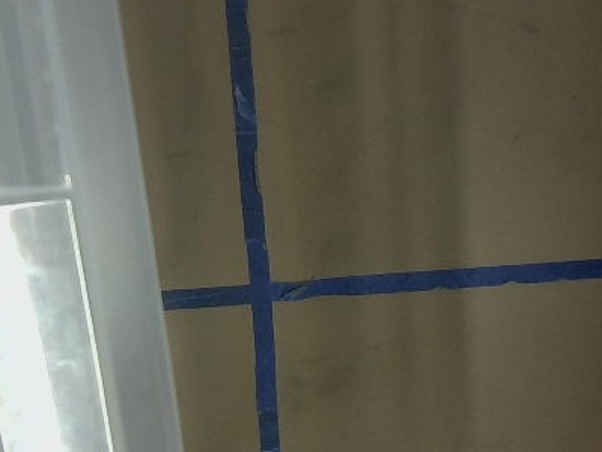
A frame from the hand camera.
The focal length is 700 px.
<question>How far is the surface at (x=234, y=430) from where the picture was taken?
A: 13.7 inches
B: 7.5 inches</question>
<answer>A</answer>
<question>Taking 28 inches as the threshold, is the surface at (x=503, y=210) beyond it from the camera?
A: Yes
B: No</question>
<answer>B</answer>
<question>Depth reading at the surface at (x=535, y=178)?
A: 13.0 inches
B: 26.5 inches</question>
<answer>A</answer>
